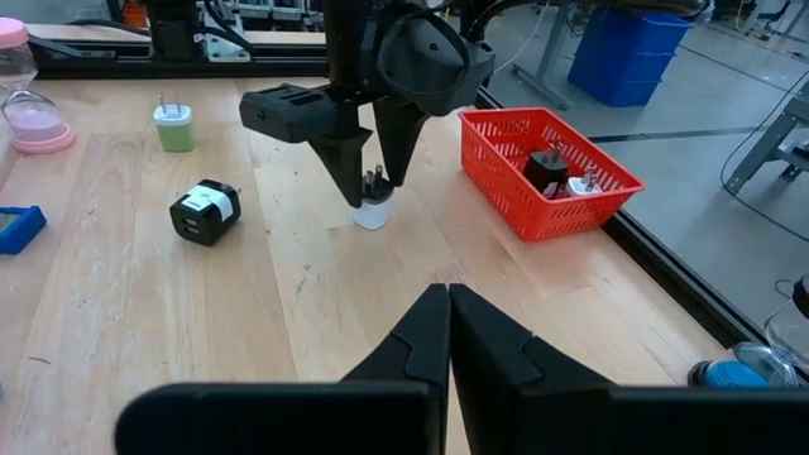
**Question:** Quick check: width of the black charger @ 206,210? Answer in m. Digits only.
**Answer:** 0.051

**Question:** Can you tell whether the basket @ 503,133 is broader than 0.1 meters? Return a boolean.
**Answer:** True

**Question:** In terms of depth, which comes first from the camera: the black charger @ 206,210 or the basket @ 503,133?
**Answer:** black charger

